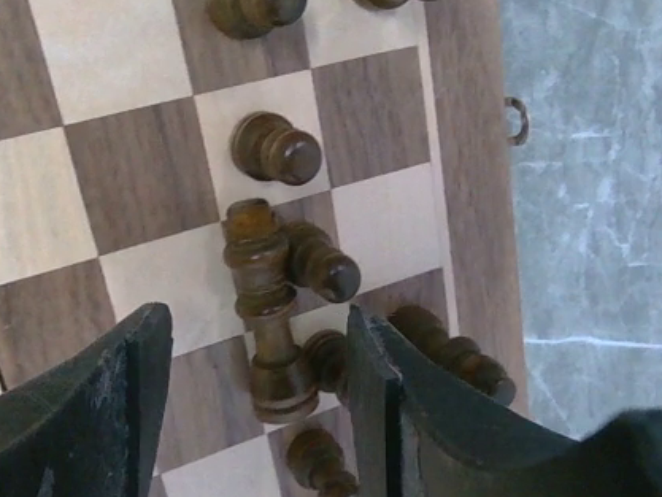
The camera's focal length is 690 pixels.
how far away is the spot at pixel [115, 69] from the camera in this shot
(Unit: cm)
14.7 centimetres
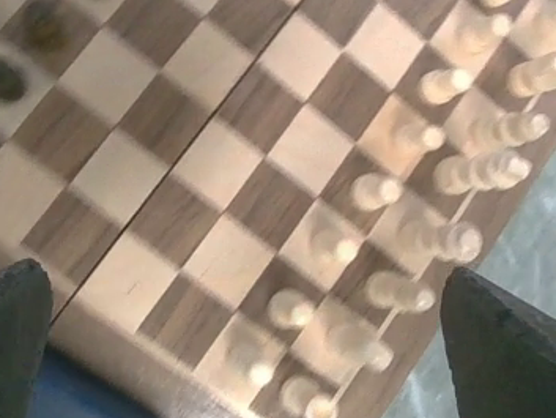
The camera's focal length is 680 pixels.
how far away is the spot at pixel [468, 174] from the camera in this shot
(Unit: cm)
30.0 centimetres
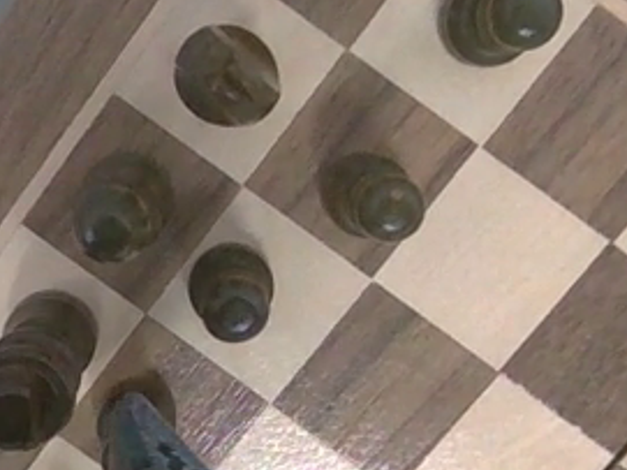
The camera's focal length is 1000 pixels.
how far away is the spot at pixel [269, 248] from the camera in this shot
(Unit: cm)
19.4 centimetres
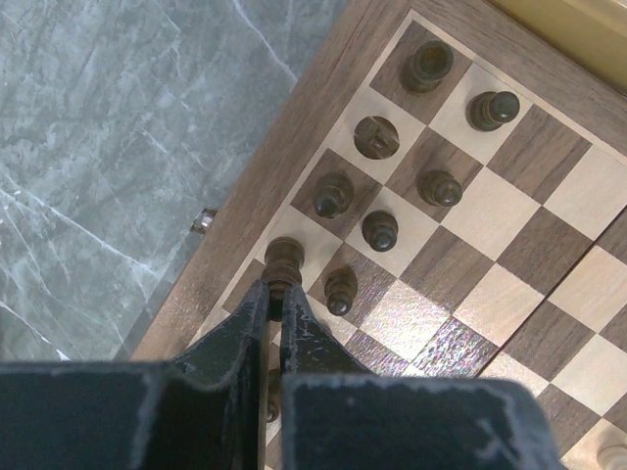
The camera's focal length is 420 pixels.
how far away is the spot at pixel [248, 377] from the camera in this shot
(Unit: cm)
6.8 centimetres
